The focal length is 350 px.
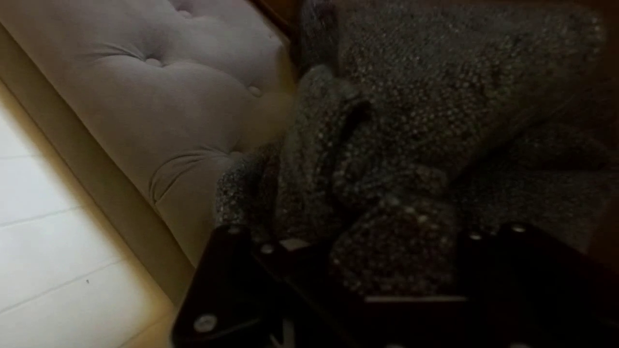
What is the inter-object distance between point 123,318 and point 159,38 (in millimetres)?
349

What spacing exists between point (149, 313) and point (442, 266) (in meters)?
0.373

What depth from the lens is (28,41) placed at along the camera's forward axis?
0.409 meters

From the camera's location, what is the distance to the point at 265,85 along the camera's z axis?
1.721ft

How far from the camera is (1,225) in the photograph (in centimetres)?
35.7

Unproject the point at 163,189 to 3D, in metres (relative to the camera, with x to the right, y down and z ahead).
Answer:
(-0.157, 0.014, 0.376)

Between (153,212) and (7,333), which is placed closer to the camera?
(7,333)

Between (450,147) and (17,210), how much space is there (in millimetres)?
440

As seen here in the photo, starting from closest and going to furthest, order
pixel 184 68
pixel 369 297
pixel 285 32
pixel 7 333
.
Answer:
1. pixel 369 297
2. pixel 7 333
3. pixel 184 68
4. pixel 285 32

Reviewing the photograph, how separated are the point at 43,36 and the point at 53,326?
316 millimetres

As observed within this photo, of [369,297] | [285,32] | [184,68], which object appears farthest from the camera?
[285,32]

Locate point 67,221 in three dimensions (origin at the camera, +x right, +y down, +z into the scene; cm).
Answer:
(-26.8, 5.0, 39.1)

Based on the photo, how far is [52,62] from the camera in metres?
0.406

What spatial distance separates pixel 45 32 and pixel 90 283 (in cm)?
28.8

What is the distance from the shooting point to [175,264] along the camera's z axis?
0.395 meters

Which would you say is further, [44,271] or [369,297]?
[44,271]

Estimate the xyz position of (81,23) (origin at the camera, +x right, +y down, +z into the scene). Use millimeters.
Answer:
(-272, -181, 420)

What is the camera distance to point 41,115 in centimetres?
43.3

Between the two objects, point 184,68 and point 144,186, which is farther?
point 184,68

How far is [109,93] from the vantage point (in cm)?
39.6

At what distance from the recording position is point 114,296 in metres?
0.372

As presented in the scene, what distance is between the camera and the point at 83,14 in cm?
42.9

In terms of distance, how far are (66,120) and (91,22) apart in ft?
0.396
